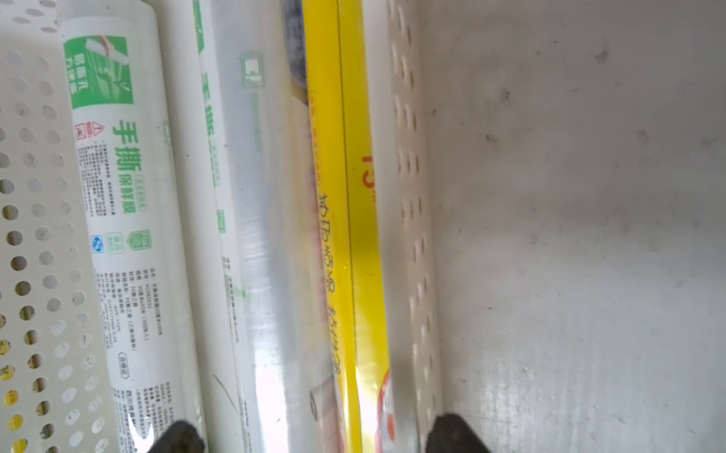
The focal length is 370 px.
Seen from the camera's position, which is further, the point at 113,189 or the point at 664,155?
the point at 113,189

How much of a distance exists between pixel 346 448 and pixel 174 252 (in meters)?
0.124

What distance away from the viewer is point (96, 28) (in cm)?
16.5

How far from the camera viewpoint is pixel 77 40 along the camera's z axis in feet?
0.538

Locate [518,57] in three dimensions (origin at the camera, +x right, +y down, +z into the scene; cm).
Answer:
(5.7, -6.0, 15.4)

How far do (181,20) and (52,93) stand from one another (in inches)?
4.33

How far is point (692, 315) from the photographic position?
149 mm

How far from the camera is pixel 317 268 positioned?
0.501ft

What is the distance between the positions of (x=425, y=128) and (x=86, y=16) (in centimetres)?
17.0

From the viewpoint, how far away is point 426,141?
0.167 m

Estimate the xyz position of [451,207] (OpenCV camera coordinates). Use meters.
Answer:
(0.036, -0.007, 0.168)

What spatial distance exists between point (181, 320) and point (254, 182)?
0.099 m

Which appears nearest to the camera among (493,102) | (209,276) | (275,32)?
(275,32)

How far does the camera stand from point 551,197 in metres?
0.157

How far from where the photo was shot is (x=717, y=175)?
14.2 cm

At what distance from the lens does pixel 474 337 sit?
0.564 ft

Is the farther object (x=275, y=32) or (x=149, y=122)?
(x=149, y=122)
